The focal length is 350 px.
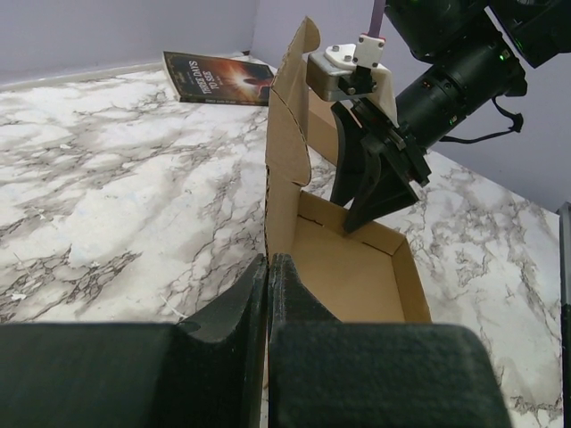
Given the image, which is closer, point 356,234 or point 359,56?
point 359,56

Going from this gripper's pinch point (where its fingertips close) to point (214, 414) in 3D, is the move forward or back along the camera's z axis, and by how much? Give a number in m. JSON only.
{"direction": "back", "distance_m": 0.099}

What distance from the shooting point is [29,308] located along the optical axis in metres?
0.251

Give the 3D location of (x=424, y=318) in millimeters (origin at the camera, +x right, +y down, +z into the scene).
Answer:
(117, 87, 302)

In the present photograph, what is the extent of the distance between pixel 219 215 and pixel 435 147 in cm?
52.2

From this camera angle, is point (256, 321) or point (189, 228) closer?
point (256, 321)

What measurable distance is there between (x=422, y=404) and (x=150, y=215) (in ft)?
1.169

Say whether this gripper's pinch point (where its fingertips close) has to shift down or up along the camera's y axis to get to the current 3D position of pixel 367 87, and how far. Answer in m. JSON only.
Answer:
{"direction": "up", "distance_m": 0.115}

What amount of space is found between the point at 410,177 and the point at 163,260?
0.241 meters

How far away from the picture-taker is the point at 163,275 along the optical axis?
30.2cm

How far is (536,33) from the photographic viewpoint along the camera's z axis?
0.261 m

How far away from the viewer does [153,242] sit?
0.326 metres

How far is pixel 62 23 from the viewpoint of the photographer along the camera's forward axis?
1.625 feet

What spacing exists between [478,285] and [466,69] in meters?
0.244

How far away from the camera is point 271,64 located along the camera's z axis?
83.7cm

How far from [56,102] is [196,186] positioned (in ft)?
0.780

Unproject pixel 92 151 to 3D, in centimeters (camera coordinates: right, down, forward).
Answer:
(-22.7, -7.8, 40.2)

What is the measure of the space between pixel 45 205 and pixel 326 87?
0.913 feet

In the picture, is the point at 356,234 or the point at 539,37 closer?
the point at 539,37

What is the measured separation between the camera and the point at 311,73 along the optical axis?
0.897 feet

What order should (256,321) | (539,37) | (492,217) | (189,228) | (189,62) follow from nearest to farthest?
(256,321), (539,37), (189,228), (492,217), (189,62)

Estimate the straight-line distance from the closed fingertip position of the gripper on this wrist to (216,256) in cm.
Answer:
19.6

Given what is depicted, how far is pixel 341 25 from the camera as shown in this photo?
0.711 m

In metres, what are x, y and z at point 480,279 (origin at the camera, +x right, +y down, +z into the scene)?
(0.229, 0.073, 0.415)

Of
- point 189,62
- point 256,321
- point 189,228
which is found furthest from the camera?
point 189,62

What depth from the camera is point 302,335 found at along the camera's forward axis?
3.3 cm

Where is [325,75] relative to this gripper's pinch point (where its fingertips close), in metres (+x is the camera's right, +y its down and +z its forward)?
(0.034, -0.124, 0.107)
